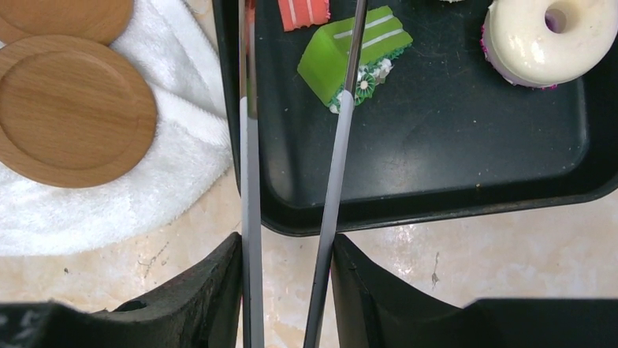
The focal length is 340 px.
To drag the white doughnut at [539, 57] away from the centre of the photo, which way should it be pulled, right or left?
right

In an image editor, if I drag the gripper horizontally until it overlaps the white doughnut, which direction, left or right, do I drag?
right

